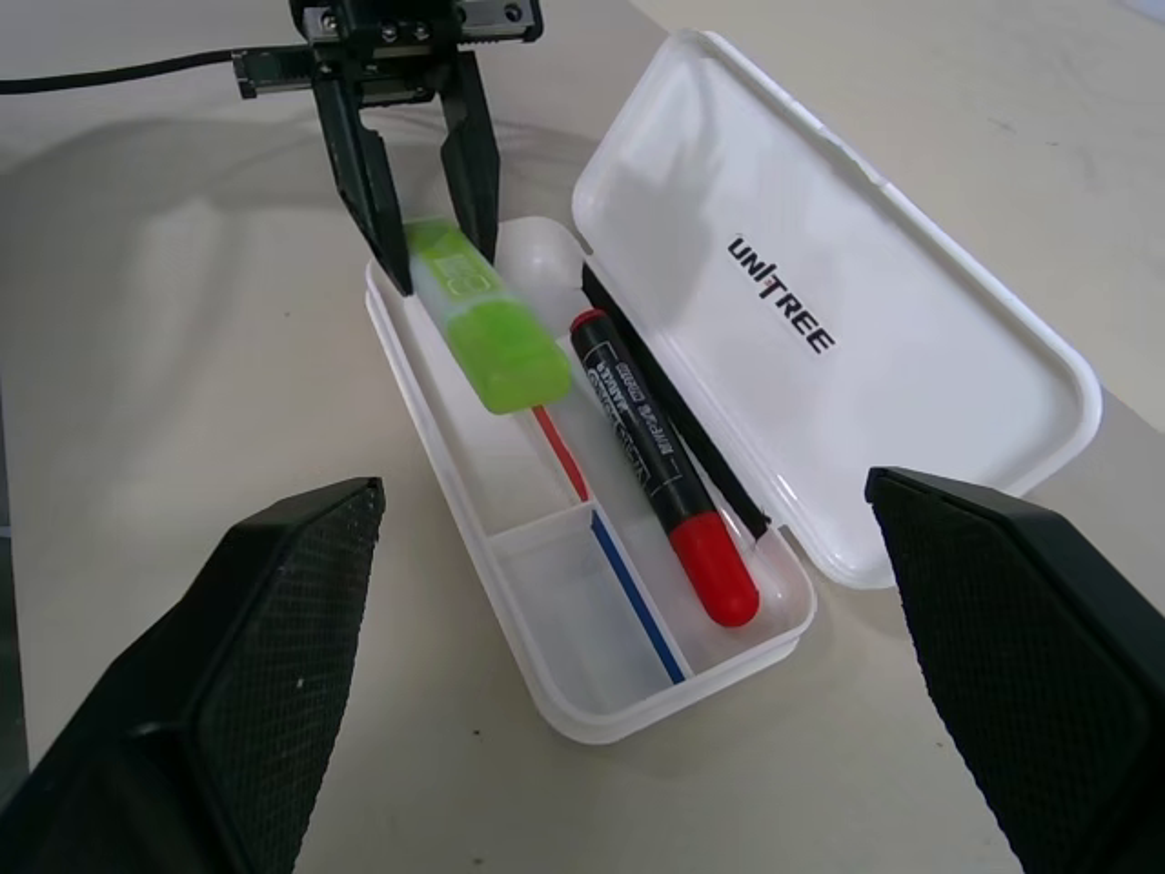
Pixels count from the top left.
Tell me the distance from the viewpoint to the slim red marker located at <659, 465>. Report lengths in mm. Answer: Somewhere near 232 millimetres.
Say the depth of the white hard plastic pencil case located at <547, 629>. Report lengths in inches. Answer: 8 inches, roughly.
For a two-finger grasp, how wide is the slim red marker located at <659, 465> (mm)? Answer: 17 millimetres
